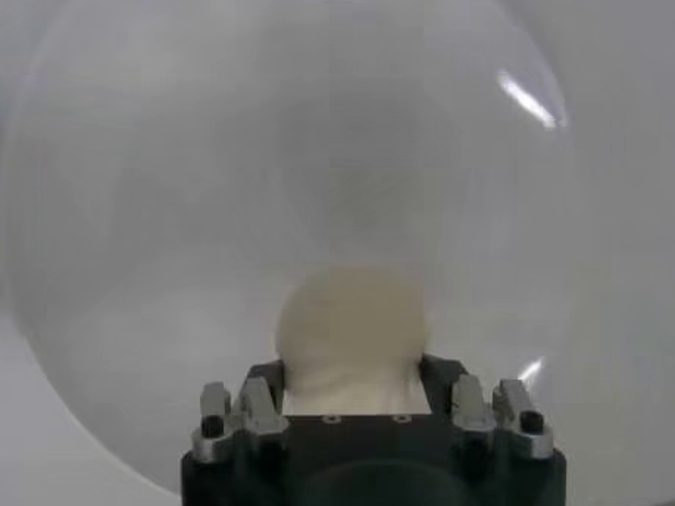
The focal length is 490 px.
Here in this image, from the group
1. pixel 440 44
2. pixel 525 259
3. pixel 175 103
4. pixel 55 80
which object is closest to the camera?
pixel 55 80

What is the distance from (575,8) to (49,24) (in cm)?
30.6

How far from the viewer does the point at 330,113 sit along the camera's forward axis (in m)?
0.27

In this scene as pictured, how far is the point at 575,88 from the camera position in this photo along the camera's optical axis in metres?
0.31

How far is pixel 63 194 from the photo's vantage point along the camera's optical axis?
0.23 m

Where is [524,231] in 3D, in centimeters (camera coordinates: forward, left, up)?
(30.4, -11.7, 1.3)

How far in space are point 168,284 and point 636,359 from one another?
319mm

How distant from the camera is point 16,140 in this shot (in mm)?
216

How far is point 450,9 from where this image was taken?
0.881 ft

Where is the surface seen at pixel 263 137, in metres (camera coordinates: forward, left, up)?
(0.262, 0.040, 0.062)

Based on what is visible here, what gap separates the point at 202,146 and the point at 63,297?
0.10 meters

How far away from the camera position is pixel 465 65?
11.02 inches

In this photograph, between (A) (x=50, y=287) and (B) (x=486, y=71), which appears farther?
(B) (x=486, y=71)

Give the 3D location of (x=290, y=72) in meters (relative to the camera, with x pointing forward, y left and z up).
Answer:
(0.261, 0.025, 0.097)

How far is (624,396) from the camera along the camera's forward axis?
13.48 inches

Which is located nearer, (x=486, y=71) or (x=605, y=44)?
(x=486, y=71)

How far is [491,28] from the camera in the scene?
0.27 m

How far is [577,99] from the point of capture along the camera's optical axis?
0.32 meters

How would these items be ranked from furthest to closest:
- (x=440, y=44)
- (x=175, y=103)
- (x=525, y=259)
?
1. (x=525, y=259)
2. (x=440, y=44)
3. (x=175, y=103)

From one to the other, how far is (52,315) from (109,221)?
53 mm

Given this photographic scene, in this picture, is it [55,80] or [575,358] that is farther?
[575,358]

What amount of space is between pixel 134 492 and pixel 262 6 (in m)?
0.26

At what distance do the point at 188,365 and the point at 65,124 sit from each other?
0.436 ft
